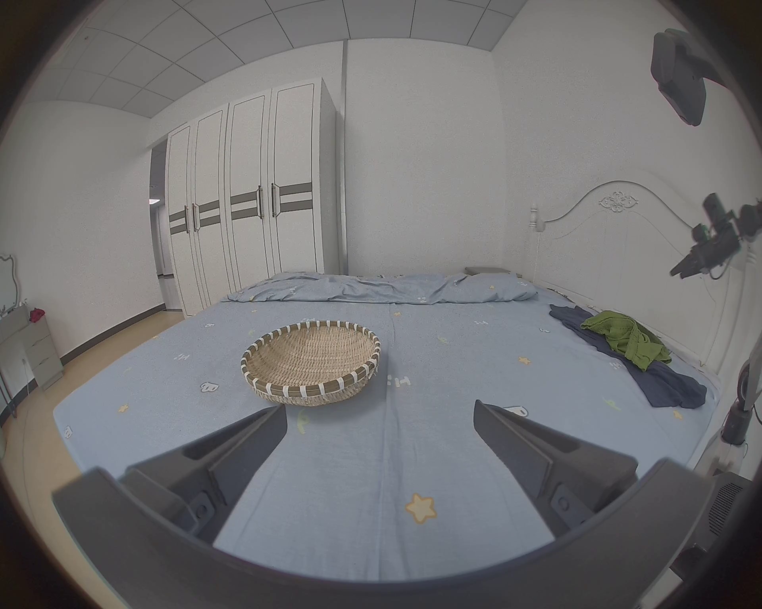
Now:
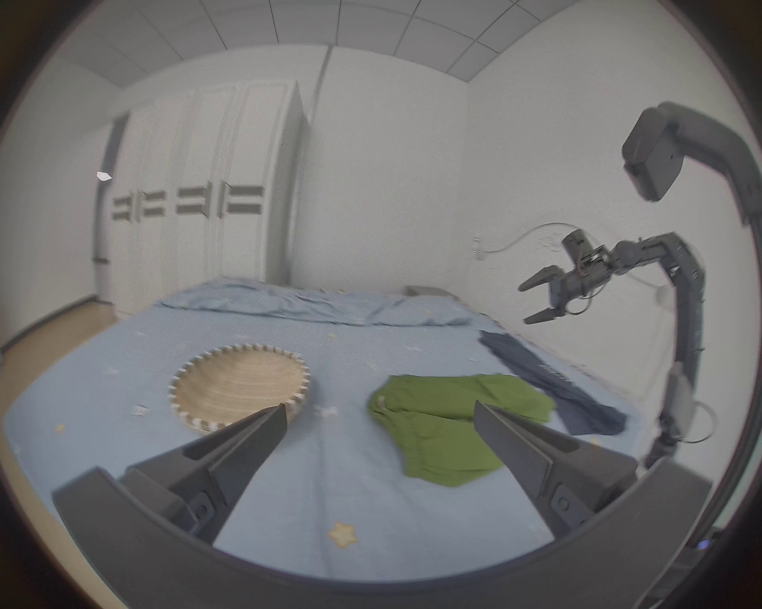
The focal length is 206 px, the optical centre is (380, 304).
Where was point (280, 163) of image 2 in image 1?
[324, 160]
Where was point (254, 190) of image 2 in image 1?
[303, 188]
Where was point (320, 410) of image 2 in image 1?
[393, 380]
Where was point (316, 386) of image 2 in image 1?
[386, 359]
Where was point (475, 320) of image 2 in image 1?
[542, 295]
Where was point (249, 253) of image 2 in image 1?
[307, 247]
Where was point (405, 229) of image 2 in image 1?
[457, 209]
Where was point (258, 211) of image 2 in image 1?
[310, 206]
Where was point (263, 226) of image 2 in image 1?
[316, 221]
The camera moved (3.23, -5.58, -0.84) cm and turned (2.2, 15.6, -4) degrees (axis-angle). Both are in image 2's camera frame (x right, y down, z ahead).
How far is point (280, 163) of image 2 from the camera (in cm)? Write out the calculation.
Match in image 1: (324, 160)
Lens distortion: too large to triangulate
Depth ≈ 118.4 cm
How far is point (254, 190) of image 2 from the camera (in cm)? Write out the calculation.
Match in image 1: (303, 188)
Lens distortion: too large to triangulate
Depth ≈ 109.9 cm
